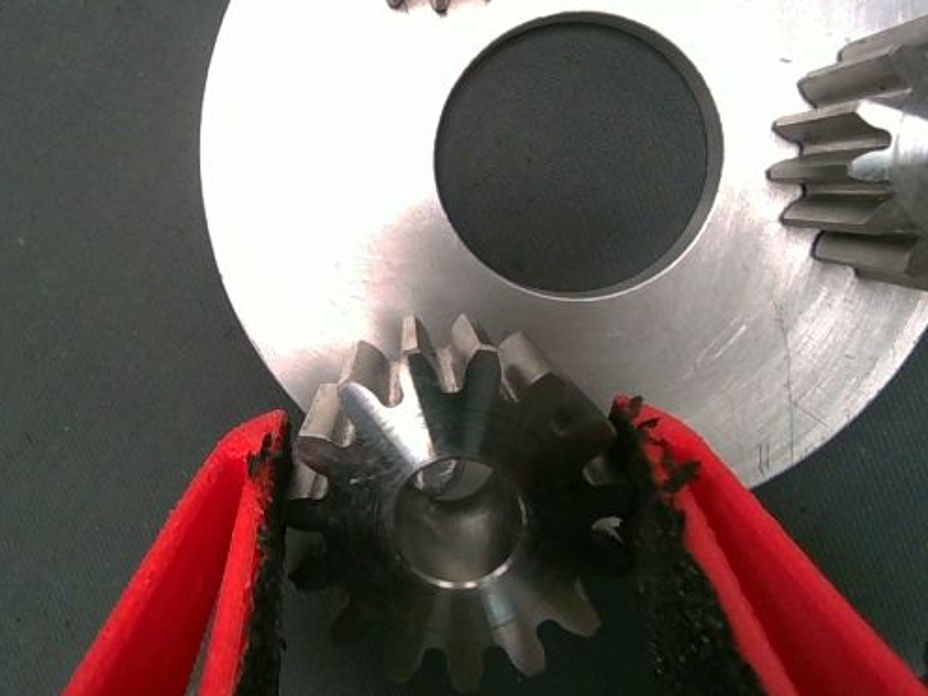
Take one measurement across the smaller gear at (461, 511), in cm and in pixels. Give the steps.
True size ≈ 4.4 cm
Opposite edges: (331, 386), (589, 633)
Apparent size = √((589 − 331)² + (633 − 386)²) = 357 px
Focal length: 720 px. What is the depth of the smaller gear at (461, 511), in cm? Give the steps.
Depth = focal length × true size / apparent size = 720 × 4.4 / 357 = 8.9 cm
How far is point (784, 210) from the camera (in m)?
0.12
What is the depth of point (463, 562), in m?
0.09
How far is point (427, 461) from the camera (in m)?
0.08
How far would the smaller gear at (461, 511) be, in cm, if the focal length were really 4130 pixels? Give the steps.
Depth = focal length × true size / apparent size = 4130 × 4.4 / 357 = 50.9 cm
